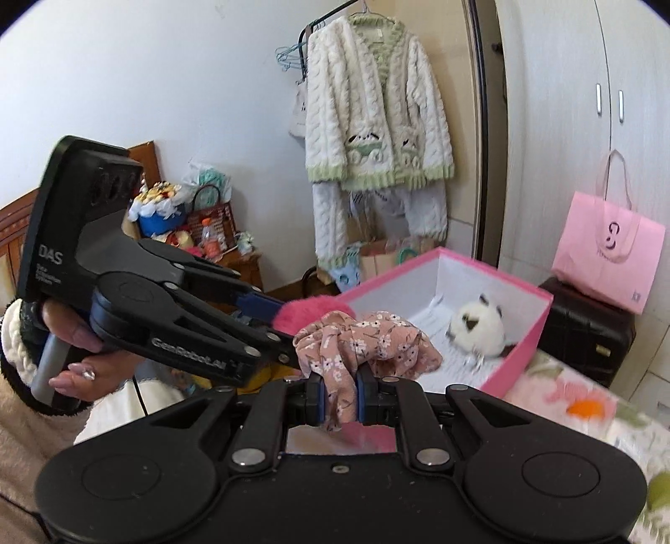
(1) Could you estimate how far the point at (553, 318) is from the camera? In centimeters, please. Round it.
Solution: 72
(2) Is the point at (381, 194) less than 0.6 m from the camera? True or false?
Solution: False.
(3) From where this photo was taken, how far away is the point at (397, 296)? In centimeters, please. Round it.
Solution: 45
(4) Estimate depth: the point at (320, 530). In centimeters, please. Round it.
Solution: 4
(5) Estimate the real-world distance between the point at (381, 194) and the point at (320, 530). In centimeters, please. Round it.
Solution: 150
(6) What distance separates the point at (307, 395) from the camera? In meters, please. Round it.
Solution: 0.10
